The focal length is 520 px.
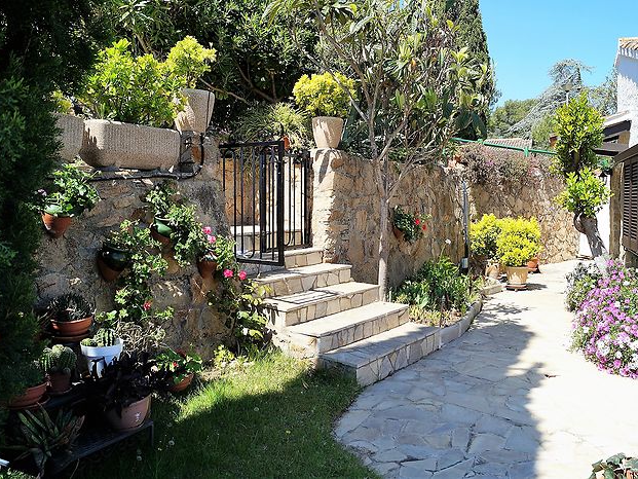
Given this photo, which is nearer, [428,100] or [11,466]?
[11,466]

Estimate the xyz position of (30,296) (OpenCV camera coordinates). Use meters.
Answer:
(-1.14, 0.23, 2.09)

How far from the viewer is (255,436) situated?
346 cm

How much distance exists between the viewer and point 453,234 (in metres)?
9.87

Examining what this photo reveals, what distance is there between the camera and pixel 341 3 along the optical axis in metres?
5.74

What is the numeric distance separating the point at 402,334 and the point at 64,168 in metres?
3.72

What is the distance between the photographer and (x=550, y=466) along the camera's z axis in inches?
128

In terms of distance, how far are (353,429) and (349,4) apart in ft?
13.7

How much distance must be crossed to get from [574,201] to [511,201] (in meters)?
5.02

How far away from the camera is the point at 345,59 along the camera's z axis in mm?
5866

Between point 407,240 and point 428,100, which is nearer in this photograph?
point 428,100

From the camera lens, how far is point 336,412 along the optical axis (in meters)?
4.08

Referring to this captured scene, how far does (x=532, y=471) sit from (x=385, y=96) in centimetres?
464

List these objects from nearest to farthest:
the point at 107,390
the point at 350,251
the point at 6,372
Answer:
1. the point at 6,372
2. the point at 107,390
3. the point at 350,251

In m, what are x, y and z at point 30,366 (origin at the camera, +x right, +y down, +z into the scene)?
(-1.24, 0.54, 2.26)

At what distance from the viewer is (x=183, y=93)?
4.49 m

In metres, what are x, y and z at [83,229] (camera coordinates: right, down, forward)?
(-1.69, -0.07, 3.78)

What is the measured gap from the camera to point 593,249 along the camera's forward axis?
26.4 feet

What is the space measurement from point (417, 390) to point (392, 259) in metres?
3.22

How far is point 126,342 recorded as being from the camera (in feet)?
12.0

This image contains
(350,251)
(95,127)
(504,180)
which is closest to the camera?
(95,127)

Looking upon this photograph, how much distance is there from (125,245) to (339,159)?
11.1 ft

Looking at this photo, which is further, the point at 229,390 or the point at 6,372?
the point at 229,390
